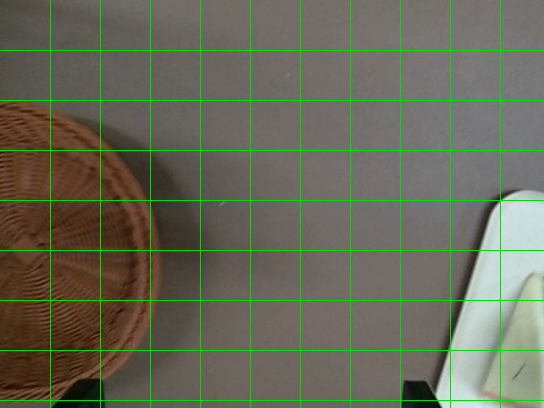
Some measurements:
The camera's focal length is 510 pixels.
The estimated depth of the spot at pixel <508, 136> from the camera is 0.48 m.
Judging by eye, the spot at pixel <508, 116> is 0.48 m from the camera.
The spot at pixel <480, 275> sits 0.50 m from the camera.
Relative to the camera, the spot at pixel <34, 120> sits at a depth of 0.46 m.
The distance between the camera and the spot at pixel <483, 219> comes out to 0.49 m.
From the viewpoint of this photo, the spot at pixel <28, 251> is 0.52 m away.
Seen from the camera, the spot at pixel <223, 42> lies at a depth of 0.50 m.
